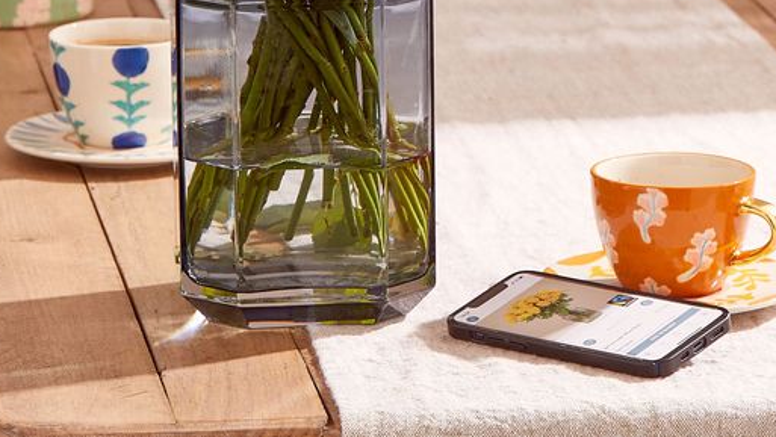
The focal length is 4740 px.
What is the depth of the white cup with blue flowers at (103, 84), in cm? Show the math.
Opposite edges: (110, 17), (110, 150)
Physical size across the line of sight ≈ 8.2 cm
Apparent size = 150 - 17 = 133 px
Distance from the camera = focal length * physical size / apparent size = 4740 * 8.2 / 133 = 292.2 cm
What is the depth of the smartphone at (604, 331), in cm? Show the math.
Opposite edges: (469, 301), (707, 347)
Physical size across the line of sight ≈ 13.6 cm
Apparent size = sqrt((707 - 469)^2 + (347 - 301)^2) = 242 px
Distance from the camera = focal length * physical size / apparent size = 4740 * 13.6 / 242 = 266.4 cm
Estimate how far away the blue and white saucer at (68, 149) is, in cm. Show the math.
Opposite edges: (8, 129), (175, 157)
Physical size across the line of sight ≈ 10.6 cm
Apparent size = sqrt((175 - 8)^2 + (157 - 129)^2) = 169 px
Distance from the camera = focal length * physical size / apparent size = 4740 * 10.6 / 169 = 297.3 cm
